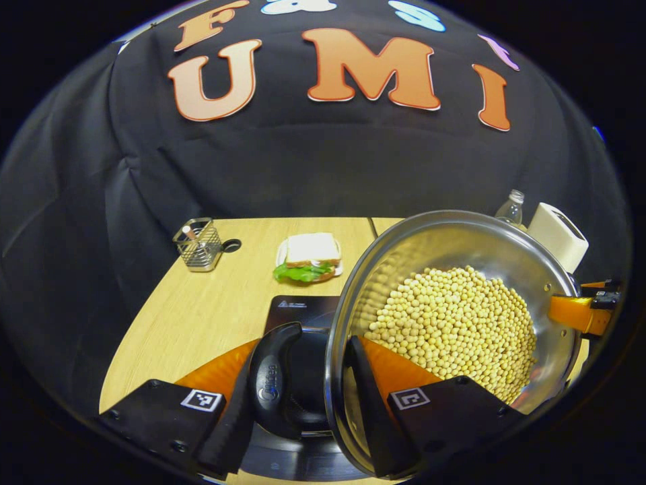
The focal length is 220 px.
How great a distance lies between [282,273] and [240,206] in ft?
1.229

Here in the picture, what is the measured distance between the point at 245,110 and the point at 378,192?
0.445m

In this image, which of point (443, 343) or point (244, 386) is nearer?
point (244, 386)

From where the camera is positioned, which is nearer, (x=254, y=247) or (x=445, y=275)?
(x=445, y=275)

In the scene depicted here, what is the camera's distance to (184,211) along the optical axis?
0.649 meters

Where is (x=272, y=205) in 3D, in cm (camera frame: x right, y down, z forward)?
(-15.1, -12.8, 63.5)

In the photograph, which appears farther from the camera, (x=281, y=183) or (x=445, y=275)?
(x=281, y=183)

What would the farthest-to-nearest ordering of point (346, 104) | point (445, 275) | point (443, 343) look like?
point (346, 104) → point (445, 275) → point (443, 343)

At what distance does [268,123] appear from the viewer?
0.469 meters

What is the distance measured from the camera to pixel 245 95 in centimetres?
41.1

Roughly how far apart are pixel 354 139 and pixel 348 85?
165 mm

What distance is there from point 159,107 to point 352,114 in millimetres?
602

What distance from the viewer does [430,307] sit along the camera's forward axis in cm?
17.8

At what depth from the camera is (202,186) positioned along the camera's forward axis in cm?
60.4

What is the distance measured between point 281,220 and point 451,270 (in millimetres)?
494

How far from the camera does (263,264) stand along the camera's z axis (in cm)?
45.4

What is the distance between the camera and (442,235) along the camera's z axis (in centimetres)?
19.2

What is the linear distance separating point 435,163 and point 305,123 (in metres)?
0.366

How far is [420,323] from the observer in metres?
0.166

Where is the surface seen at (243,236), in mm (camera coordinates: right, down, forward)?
(-213, -20, 554)

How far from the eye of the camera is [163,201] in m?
0.589

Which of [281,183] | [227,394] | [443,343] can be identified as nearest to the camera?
[227,394]

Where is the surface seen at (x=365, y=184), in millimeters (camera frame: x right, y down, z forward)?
(119, -179, 566)
